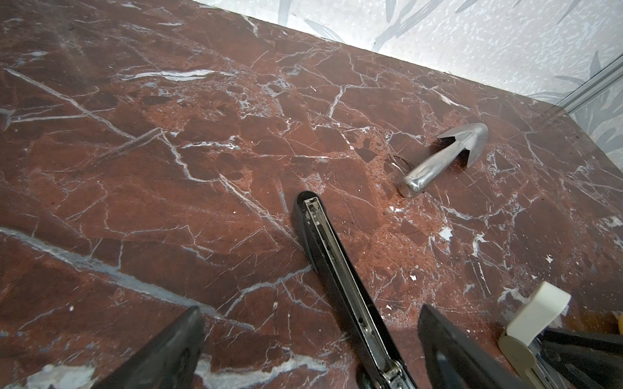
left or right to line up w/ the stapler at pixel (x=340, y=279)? right
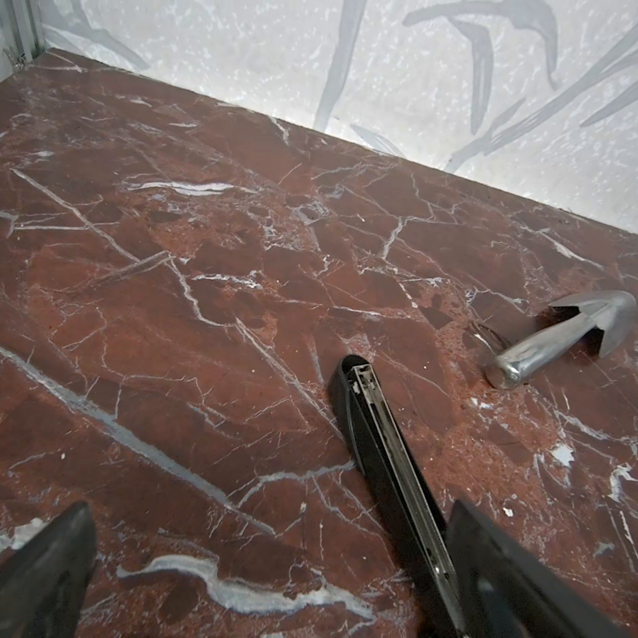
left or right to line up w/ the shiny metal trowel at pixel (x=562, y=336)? right
